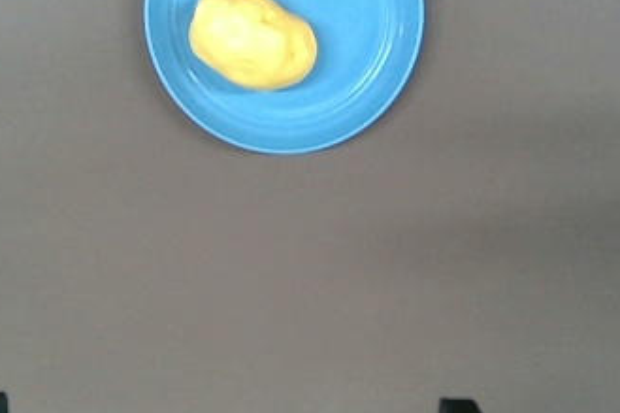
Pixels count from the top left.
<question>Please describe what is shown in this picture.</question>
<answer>A lumpy yellow object rests on a blue plate on a plain grey-brown surface, with small dark parts, likely of a gripper, visible at the bottom edge.</answer>
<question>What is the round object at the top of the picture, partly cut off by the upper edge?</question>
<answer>A blue plate</answer>
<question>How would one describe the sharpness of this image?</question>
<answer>Slightly soft and grainy</answer>
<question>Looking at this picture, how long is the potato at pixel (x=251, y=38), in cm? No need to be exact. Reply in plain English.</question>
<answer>About 9 centimetres.</answer>
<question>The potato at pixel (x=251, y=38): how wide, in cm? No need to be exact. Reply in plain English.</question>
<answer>I'd estimate 6 centimetres.</answer>
